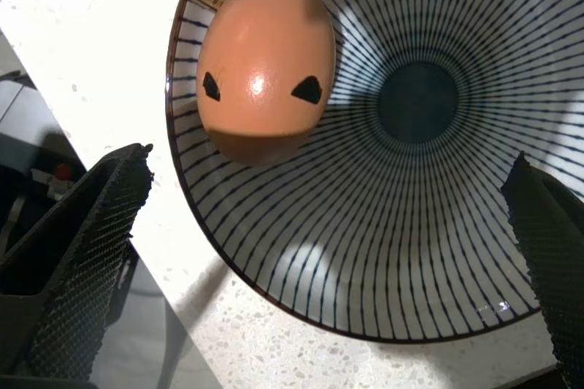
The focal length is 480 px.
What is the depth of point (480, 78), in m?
0.177
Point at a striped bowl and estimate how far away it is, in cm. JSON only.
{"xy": [526, 32], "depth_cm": 17.0}
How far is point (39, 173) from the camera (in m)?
0.795
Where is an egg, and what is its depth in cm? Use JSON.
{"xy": [268, 43], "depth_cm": 13.3}
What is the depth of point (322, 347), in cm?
22.4
